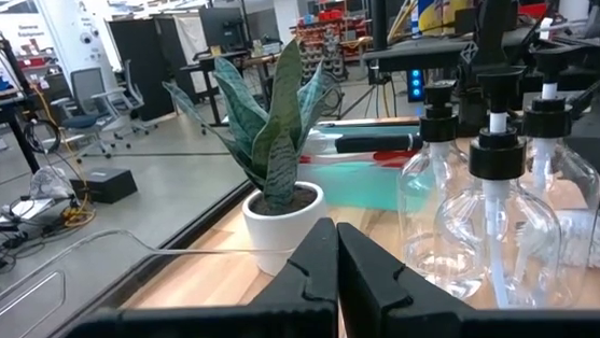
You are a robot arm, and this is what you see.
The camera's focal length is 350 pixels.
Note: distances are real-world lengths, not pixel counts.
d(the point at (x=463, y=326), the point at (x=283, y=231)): 0.356 m
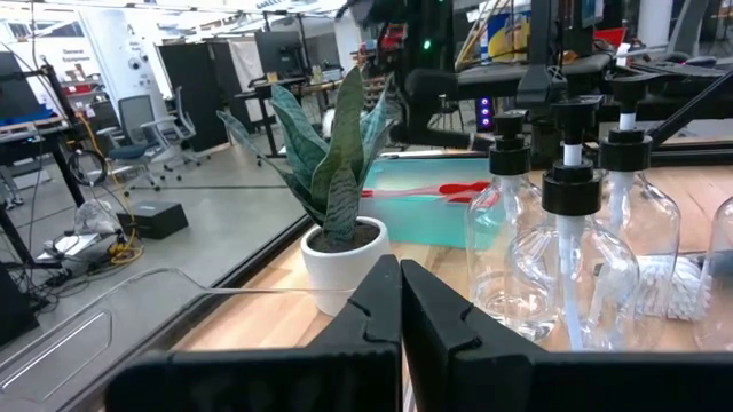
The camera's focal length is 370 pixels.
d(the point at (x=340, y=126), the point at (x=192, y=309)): 0.323 m
